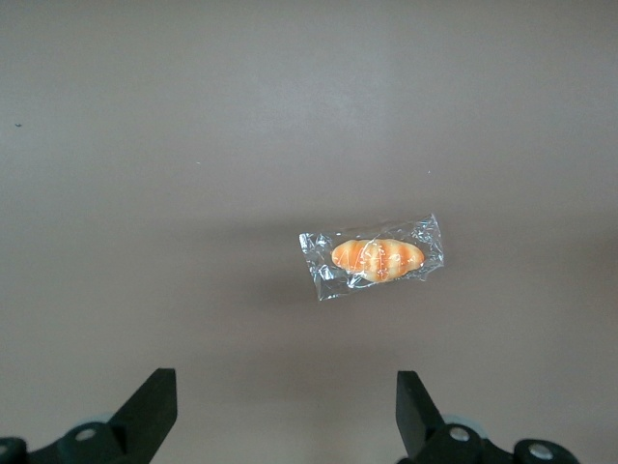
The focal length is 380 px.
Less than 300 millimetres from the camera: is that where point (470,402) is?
No.

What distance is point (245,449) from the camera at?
64.3 centimetres.

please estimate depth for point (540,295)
57.5 centimetres.

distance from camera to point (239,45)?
50.6 centimetres.

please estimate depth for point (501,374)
60.5 centimetres.

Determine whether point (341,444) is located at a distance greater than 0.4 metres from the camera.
Yes.

